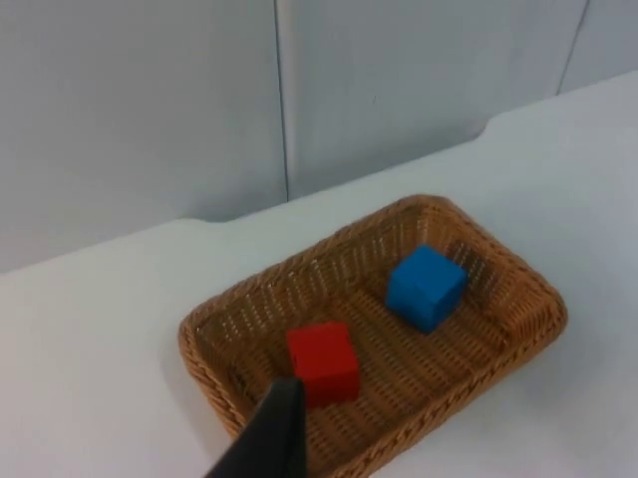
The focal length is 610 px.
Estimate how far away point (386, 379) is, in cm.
53.2
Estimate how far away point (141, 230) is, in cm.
66.5
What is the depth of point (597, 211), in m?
0.687
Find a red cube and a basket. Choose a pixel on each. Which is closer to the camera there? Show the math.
Red cube: at (324, 361), depth ≈ 48.6 cm
Basket: at (518, 340), depth ≈ 53.7 cm
Depths: 48.6 < 53.7
Answer: red cube
